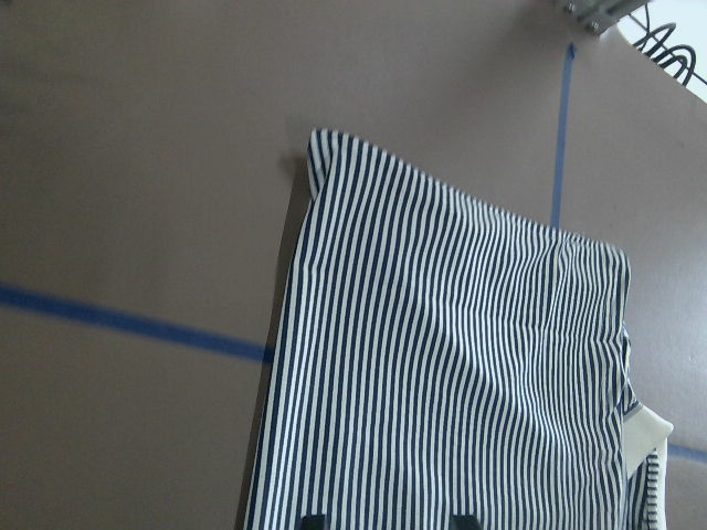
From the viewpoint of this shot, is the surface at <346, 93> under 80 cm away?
yes
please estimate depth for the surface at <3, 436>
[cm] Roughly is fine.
22 cm
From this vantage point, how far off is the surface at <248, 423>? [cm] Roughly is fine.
28 cm
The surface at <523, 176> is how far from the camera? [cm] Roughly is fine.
42 cm
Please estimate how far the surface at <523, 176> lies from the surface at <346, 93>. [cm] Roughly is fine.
17 cm
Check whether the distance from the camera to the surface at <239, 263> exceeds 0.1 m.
yes
